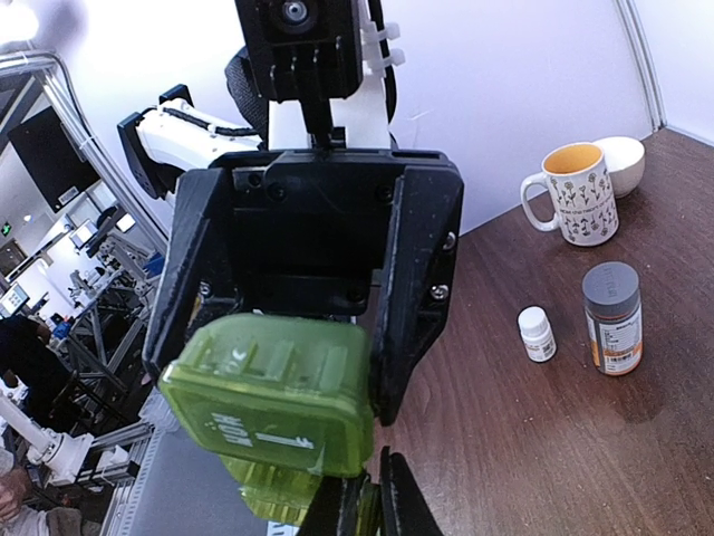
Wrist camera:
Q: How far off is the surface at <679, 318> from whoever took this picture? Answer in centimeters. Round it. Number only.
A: 30
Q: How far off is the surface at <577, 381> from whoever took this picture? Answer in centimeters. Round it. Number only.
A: 33
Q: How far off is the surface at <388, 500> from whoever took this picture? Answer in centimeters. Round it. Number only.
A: 7
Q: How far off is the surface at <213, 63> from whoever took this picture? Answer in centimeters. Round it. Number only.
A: 54
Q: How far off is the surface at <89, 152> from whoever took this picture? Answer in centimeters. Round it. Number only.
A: 58
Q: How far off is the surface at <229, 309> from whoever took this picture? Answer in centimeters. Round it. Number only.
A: 14
